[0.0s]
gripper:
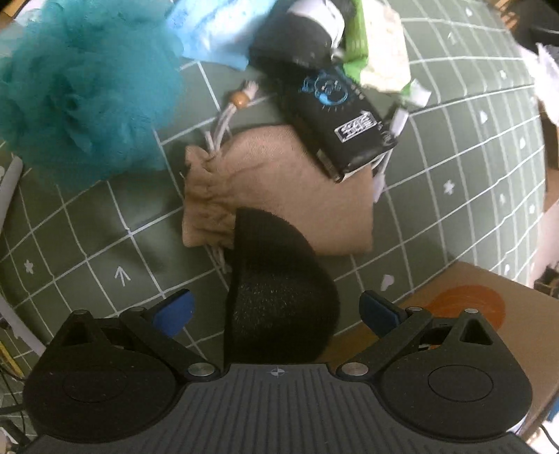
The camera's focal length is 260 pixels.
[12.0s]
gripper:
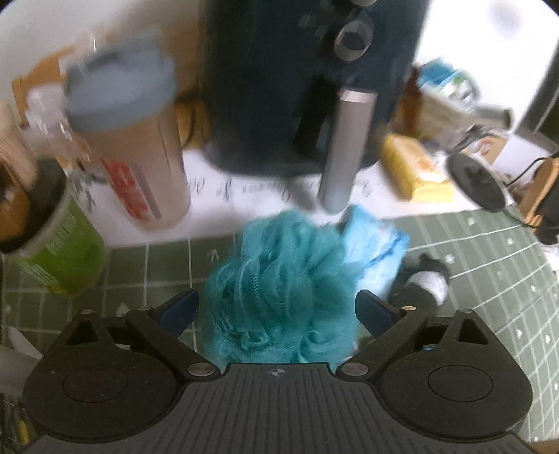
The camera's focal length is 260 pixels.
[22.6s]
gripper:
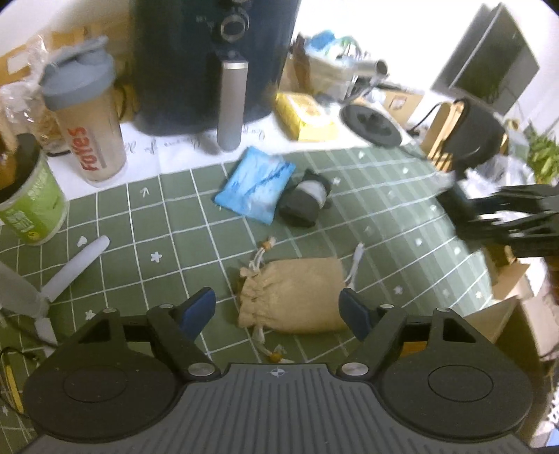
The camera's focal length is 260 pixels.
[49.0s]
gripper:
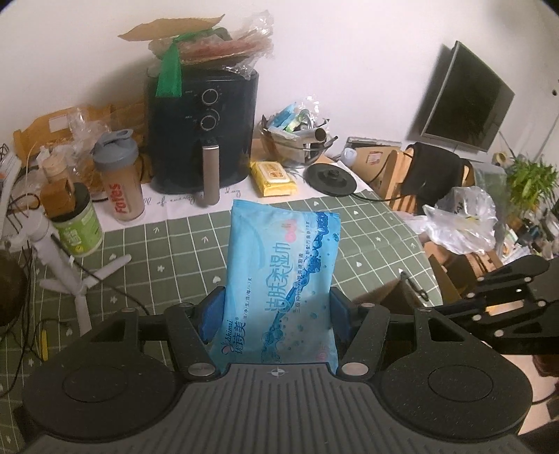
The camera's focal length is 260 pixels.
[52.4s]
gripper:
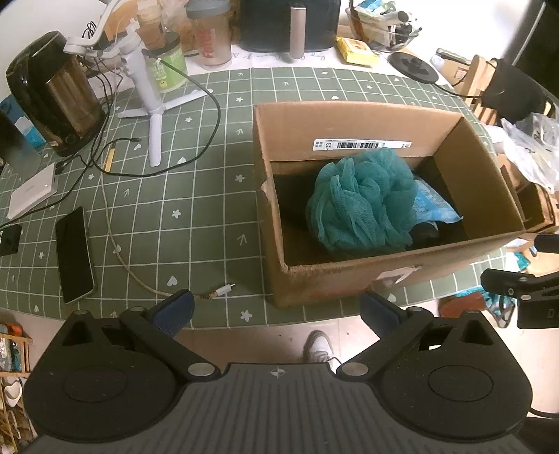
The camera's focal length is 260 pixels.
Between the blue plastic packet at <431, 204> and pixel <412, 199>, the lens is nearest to pixel <412, 199>.
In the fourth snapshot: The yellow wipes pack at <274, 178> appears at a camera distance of 62.8 centimetres.
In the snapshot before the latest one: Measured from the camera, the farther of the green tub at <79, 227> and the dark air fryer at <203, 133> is the dark air fryer.
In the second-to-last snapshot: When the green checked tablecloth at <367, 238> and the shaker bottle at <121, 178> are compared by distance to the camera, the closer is the shaker bottle.
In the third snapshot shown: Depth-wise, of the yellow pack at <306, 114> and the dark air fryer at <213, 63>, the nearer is the dark air fryer.
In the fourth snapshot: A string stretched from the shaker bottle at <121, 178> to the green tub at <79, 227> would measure 12.1 centimetres.
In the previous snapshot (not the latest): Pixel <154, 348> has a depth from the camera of 33.7 centimetres.
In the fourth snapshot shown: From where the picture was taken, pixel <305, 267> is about 14.0 centimetres away.
